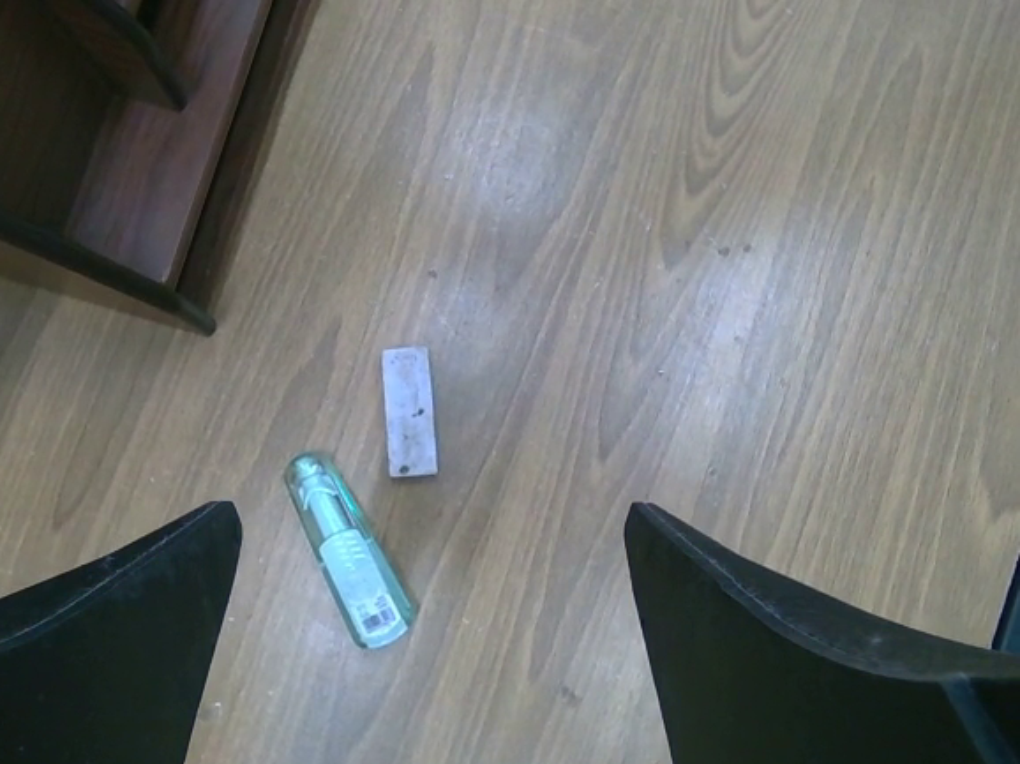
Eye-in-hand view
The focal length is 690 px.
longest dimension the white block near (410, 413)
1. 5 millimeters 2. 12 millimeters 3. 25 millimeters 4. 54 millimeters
4.
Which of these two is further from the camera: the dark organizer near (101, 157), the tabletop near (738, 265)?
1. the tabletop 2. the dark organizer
1.
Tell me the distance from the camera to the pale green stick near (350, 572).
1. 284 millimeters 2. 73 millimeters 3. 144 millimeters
1.
